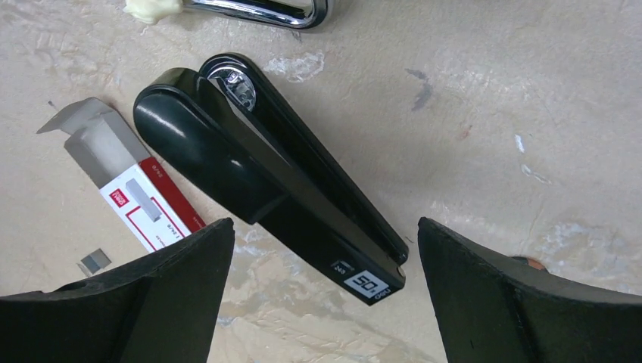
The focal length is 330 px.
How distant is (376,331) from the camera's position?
22.0 centimetres

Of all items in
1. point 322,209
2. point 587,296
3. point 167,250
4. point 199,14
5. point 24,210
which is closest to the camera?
point 587,296

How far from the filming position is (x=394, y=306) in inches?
8.28

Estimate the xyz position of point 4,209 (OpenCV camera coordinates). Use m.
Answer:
(-0.236, 0.017, 0.238)

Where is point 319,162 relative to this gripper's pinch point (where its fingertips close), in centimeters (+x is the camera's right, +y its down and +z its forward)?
(-0.2, -3.9, 2.6)

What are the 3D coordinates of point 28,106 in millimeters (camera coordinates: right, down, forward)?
(-186, -50, 202)

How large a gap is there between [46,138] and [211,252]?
174 millimetres

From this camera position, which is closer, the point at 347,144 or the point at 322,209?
the point at 322,209

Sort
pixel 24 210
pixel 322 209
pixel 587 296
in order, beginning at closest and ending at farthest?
pixel 587 296, pixel 322 209, pixel 24 210

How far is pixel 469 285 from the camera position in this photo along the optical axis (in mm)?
95

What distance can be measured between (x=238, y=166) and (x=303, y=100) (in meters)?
0.07

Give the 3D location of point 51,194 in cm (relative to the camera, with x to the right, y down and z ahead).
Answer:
(-19.2, 0.6, 22.5)

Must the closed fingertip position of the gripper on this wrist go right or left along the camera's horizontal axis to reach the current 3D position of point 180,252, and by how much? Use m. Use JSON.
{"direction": "left", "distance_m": 0.042}

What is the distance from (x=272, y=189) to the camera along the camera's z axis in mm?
128

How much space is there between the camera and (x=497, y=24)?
145mm

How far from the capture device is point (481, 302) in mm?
87

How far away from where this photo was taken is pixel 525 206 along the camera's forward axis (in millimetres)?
172

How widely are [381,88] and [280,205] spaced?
79 millimetres

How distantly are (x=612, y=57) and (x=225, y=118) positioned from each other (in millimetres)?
166

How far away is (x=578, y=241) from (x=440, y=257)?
109 millimetres

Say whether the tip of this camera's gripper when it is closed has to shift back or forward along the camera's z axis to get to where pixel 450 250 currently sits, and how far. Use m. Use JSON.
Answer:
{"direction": "back", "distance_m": 0.039}

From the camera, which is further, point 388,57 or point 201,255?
point 388,57

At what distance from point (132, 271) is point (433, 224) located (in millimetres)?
106

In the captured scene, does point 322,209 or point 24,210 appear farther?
point 24,210

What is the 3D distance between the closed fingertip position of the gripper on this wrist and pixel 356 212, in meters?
0.04

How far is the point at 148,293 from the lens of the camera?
7.8cm

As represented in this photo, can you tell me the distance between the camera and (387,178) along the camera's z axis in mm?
180
